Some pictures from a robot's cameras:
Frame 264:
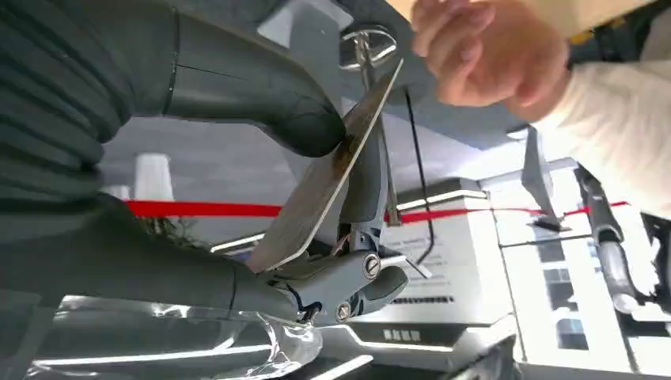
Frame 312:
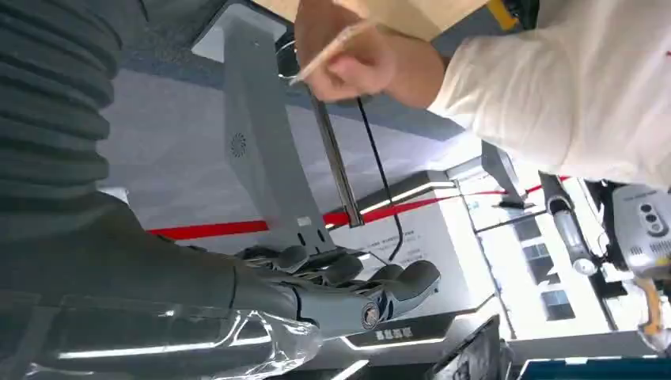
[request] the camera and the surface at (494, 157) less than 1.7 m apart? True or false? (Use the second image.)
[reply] false
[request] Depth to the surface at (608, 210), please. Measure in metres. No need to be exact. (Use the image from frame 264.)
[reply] Depth: 1.5 m.
